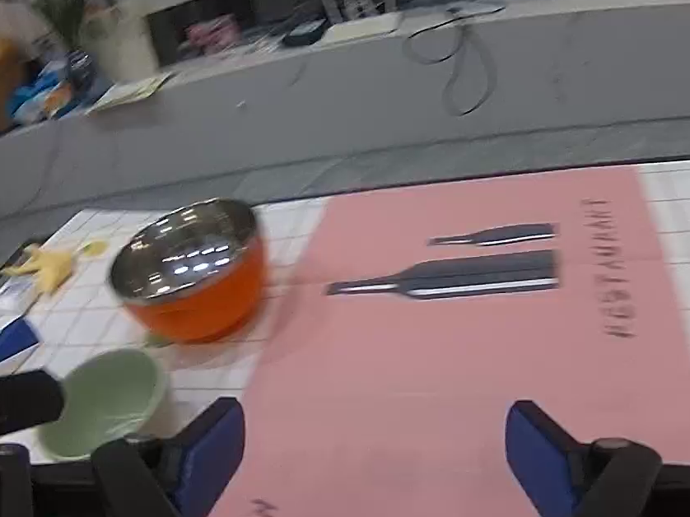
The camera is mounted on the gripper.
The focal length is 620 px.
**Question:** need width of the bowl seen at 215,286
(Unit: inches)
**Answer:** roughly 4 in

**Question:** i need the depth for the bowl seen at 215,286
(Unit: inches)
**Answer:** Around 16 in.

